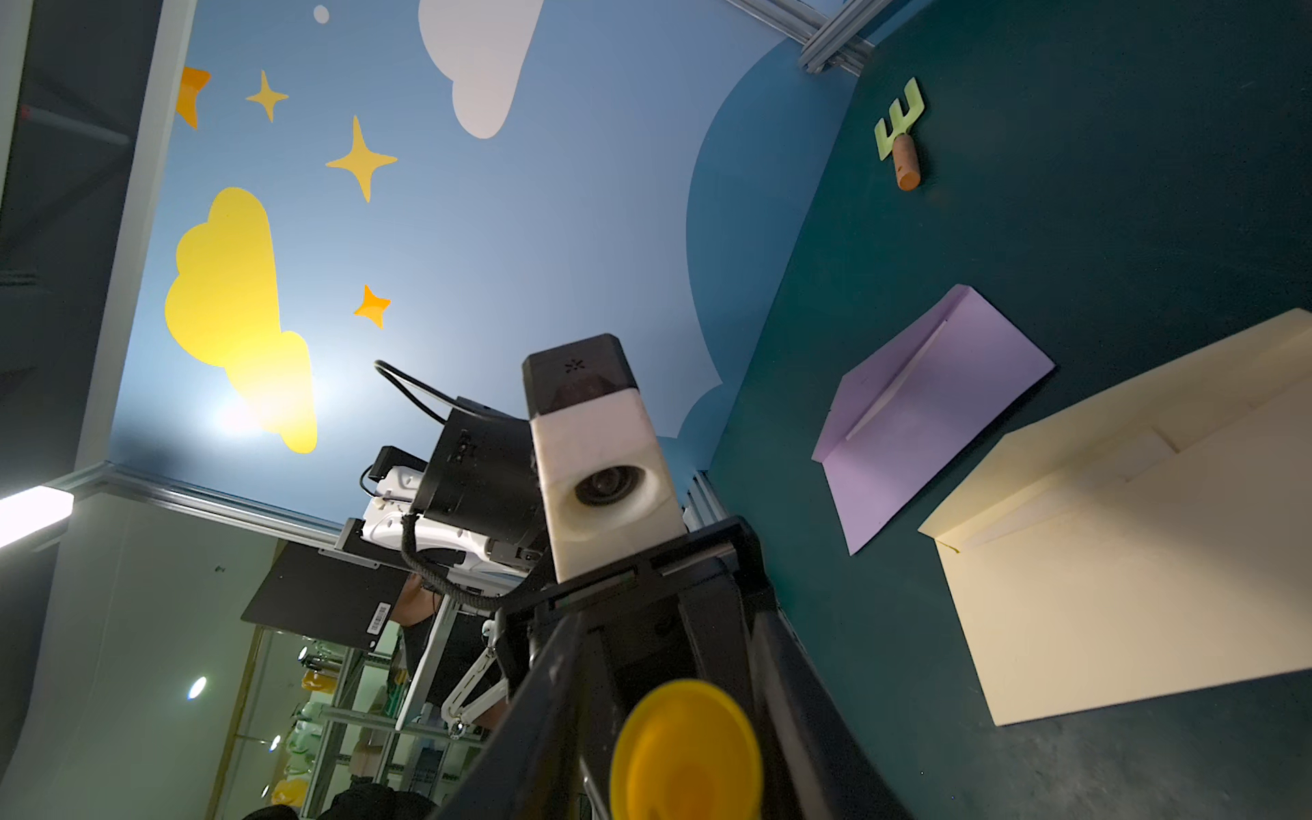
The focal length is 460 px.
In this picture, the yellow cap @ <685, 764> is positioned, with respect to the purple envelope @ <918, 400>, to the left.
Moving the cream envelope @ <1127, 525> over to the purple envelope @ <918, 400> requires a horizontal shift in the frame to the left.
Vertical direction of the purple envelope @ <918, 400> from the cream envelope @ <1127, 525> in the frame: up
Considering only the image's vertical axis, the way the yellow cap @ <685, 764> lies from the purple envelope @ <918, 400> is down.
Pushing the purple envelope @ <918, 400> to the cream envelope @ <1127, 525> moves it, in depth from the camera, closer
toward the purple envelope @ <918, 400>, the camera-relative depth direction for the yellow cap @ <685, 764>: farther
